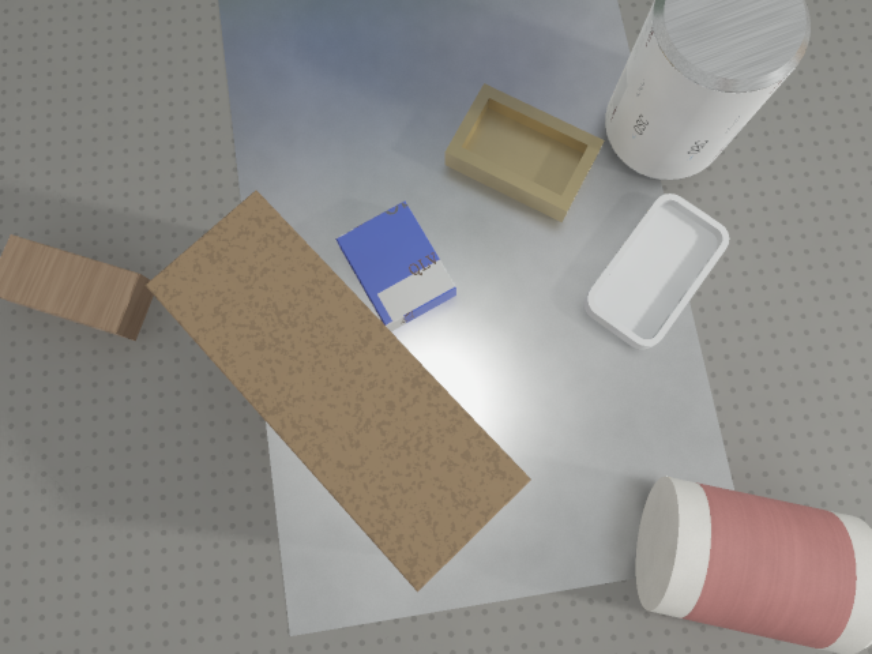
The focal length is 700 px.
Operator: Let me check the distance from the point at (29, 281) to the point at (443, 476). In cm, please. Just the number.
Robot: 26.7
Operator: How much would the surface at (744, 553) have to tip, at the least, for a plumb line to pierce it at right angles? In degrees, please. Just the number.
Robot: 8
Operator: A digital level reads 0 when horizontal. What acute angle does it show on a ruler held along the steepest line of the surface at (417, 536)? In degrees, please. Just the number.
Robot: 0
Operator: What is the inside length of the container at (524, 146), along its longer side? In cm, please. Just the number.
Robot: 6.6
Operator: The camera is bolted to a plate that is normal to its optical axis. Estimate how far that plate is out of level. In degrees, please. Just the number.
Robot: 11
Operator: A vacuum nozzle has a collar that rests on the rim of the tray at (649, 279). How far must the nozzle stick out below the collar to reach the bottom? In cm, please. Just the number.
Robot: 0.8
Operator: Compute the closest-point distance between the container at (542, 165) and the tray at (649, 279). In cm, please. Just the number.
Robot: 3.7
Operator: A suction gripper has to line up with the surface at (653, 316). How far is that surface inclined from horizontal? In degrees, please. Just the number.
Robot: 0
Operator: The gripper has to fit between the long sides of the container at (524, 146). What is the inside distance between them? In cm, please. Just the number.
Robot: 3.6
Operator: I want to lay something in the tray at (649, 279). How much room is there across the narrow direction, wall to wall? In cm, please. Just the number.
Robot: 4.1
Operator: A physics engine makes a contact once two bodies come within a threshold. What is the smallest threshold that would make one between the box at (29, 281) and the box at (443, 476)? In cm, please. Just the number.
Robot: 4.2
